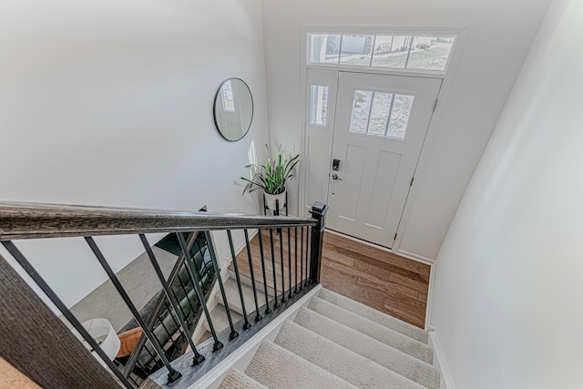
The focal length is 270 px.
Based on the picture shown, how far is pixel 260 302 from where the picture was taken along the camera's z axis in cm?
299

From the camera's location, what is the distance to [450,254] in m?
2.62

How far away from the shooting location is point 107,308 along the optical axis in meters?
2.03

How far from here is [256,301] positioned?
59.5 inches

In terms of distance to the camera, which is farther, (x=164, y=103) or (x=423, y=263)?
(x=423, y=263)

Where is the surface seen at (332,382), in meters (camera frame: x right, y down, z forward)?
(0.21, 0.96, 1.40)

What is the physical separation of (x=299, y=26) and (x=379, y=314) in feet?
9.46

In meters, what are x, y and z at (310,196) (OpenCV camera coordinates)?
(0.26, 0.03, 3.77)

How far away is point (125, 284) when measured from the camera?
2.13 m

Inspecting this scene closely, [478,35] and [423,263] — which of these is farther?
[423,263]

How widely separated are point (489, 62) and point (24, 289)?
2.83 meters

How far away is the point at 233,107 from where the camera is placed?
277 centimetres

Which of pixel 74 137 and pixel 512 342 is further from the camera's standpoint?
pixel 74 137

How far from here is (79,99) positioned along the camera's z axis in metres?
1.50

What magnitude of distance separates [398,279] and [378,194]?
1.02m

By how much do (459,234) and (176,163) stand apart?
254 cm

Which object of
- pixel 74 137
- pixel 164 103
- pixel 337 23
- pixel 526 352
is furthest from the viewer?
pixel 337 23

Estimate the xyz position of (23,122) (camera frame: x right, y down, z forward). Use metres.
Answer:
(-1.28, -0.34, 1.31)

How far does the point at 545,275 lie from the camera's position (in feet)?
3.52

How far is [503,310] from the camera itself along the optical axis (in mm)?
1307

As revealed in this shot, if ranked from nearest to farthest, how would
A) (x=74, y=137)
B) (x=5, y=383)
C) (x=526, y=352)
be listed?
(x=5, y=383) → (x=526, y=352) → (x=74, y=137)

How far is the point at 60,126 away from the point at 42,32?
0.44 m

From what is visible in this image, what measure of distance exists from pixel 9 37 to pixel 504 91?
3065mm
